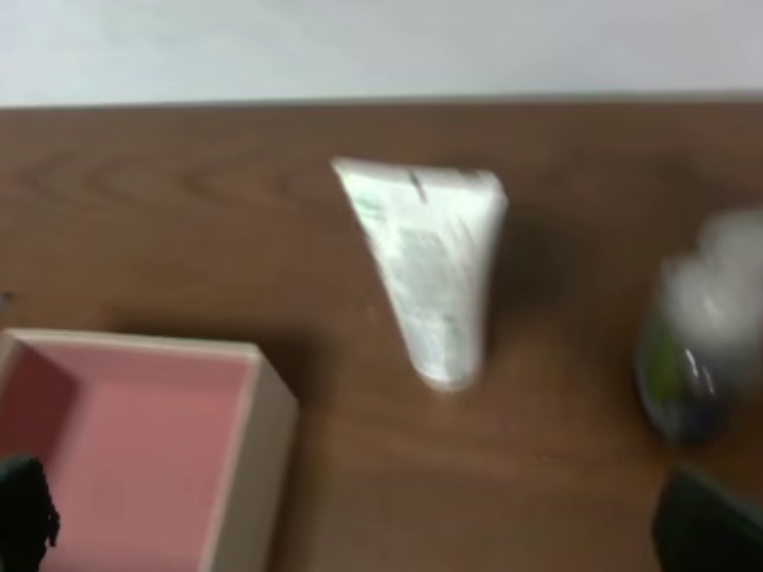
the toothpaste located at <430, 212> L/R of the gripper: Right.
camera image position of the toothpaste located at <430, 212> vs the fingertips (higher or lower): Higher.
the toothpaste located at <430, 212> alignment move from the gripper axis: Right 39 mm, down 22 mm.
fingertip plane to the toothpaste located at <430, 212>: 209 mm.
